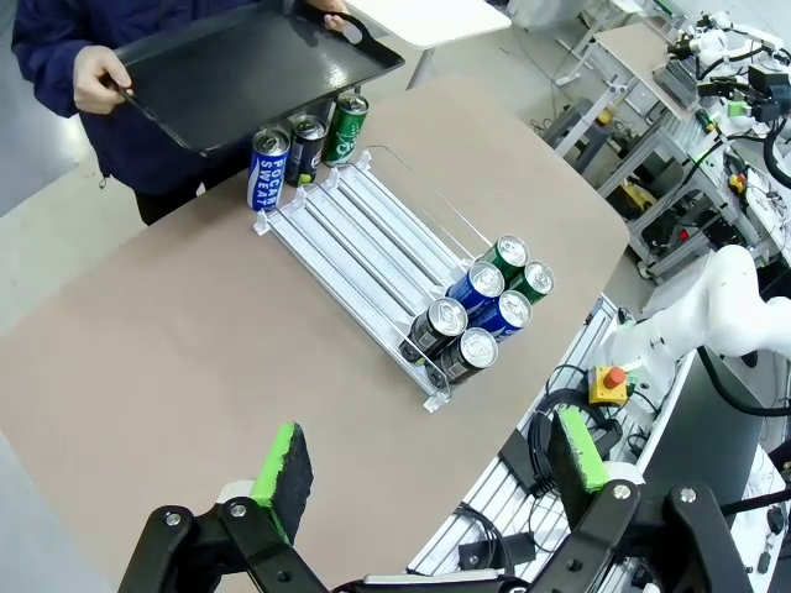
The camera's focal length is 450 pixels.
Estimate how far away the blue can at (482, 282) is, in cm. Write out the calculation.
Physical span ≈ 6.5 cm
Opposite edges: (462, 303), (497, 268)
Span in the image = sqrt((497 - 462)^2 + (303 - 268)^2) = 49 px
Distance = focal length * physical span / span in the image = 450 * 6.5 / 49 = 59.7 cm
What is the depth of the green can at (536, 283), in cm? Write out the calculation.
Physical span ≈ 4.7 cm
Opposite edges: (522, 271), (548, 293)
Span in the image = sqrt((548 - 522)^2 + (293 - 271)^2) = 34 px
Distance = focal length * physical span / span in the image = 450 * 4.7 / 34 = 62.2 cm
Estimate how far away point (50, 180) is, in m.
1.427
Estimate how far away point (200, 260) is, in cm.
60.0
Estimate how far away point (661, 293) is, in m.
2.153
